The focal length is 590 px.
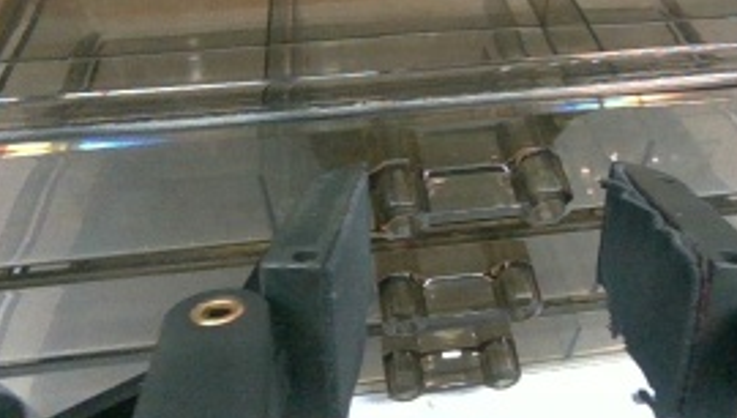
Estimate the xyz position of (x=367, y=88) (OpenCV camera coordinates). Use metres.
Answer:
(0.000, -0.017, 0.085)

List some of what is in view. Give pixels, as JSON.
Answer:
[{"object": "smoky see-through drawer box", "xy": [429, 28]}]

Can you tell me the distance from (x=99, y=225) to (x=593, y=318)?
11.2cm

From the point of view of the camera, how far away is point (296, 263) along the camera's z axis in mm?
73

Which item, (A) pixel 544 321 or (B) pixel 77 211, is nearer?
(B) pixel 77 211

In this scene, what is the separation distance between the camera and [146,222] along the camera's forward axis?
0.316 feet

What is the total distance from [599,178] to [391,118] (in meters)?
0.038

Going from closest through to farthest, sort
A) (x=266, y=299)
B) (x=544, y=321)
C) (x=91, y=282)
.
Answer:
(x=266, y=299), (x=91, y=282), (x=544, y=321)

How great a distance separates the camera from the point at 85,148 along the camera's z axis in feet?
0.270

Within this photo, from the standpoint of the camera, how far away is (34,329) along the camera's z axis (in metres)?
0.117

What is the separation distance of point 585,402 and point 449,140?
0.369ft

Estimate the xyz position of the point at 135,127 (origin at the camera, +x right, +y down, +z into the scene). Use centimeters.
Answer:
(-3.0, -1.1, 8.1)

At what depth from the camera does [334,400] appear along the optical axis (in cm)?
7.7

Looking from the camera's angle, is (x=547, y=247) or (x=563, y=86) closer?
(x=563, y=86)

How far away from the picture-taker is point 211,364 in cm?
6.4

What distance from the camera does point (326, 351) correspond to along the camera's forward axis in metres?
0.075

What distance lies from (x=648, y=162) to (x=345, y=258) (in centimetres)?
5.3

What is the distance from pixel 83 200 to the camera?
0.092 m
